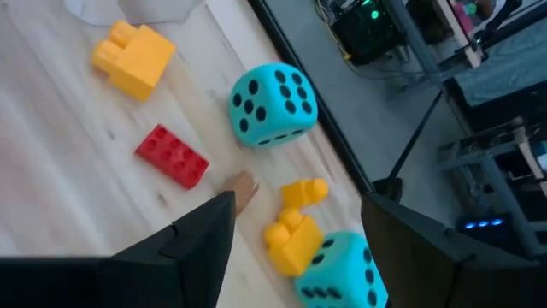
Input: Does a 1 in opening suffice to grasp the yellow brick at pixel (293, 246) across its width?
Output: no
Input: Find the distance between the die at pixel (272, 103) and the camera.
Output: Around 11.9 in.
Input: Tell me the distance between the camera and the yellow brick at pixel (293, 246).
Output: That's 12.3 in.
